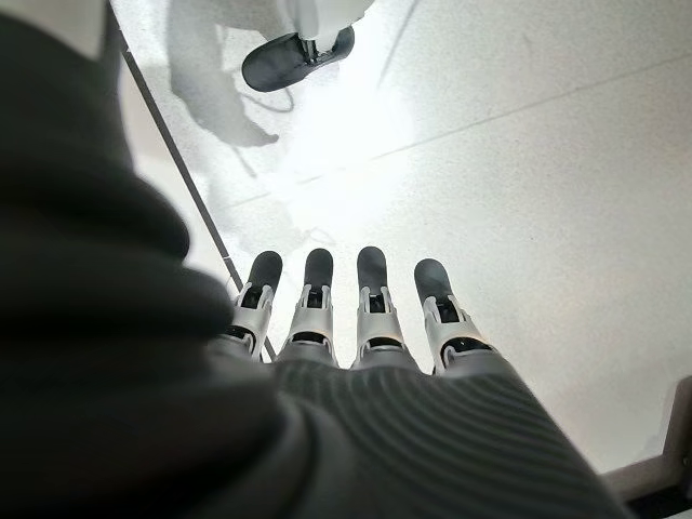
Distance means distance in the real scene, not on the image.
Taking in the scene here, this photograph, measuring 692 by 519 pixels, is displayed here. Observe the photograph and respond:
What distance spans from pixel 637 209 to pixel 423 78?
49.8 cm

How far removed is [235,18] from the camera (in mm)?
510

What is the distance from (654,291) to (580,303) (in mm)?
165

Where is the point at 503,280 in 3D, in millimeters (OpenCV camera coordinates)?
(358, 82, 684)

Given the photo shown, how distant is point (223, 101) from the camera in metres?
0.541

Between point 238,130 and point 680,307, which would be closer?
point 238,130

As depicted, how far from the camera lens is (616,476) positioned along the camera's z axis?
34.74 inches

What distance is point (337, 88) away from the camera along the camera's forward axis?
54.8cm

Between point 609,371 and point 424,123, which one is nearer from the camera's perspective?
point 424,123

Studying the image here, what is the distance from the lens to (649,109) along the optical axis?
23.98 inches

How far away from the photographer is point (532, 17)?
1.787 feet

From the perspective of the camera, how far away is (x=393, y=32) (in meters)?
0.532

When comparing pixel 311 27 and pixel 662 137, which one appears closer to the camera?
pixel 311 27

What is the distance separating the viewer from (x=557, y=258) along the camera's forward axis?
2.240 feet

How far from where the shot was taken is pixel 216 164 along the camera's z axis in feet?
1.870

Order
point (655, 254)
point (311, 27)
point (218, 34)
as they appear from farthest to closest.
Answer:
point (655, 254)
point (218, 34)
point (311, 27)

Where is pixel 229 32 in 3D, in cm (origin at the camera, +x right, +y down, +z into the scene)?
(-14.0, -30.8, 51.4)

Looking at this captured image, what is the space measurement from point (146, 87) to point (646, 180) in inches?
34.96

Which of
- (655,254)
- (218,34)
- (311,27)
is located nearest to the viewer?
(311,27)

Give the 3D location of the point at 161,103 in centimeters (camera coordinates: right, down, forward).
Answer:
(-25.2, -21.2, 53.5)

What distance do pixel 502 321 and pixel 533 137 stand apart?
14.35 inches

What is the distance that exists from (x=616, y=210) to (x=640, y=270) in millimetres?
156

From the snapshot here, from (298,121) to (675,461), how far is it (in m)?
1.282
